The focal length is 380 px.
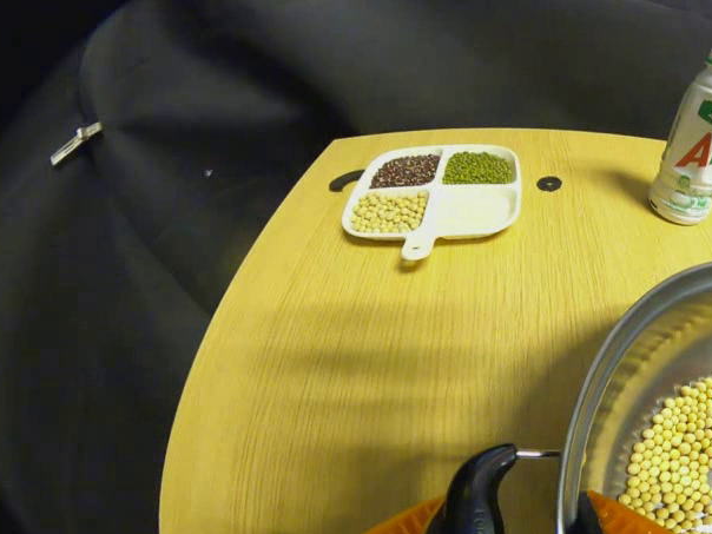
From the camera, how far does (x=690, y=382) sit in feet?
0.45

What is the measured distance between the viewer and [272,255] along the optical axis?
0.37 m

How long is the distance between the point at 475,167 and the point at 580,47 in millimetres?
288

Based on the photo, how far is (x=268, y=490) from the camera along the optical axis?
20.0 centimetres

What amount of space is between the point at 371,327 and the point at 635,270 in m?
0.20

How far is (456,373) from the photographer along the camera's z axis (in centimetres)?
21.5

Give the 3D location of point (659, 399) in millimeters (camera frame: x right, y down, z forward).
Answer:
(154, 77, 137)

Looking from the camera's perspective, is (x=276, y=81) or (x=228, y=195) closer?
(x=276, y=81)

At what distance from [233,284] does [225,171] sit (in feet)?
1.17

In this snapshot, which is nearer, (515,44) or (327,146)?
(515,44)

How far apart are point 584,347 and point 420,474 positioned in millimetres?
136

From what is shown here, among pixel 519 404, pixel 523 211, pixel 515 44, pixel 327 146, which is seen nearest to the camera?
pixel 519 404

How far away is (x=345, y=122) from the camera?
0.54 meters

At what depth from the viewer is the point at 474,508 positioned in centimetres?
9.2

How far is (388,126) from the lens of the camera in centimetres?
53.1

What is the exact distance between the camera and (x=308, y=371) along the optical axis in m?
0.25

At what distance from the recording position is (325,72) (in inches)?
19.05

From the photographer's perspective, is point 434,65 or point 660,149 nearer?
point 660,149

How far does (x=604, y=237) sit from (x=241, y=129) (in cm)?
54.9

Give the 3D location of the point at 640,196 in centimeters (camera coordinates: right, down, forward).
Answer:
(26.5, -9.3, 28.7)

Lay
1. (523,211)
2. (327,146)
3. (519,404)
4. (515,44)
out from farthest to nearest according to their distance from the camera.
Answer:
(327,146) → (515,44) → (523,211) → (519,404)

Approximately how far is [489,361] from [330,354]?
10.9 cm

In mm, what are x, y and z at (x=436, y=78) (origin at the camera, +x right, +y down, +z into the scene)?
(81, -302, 465)
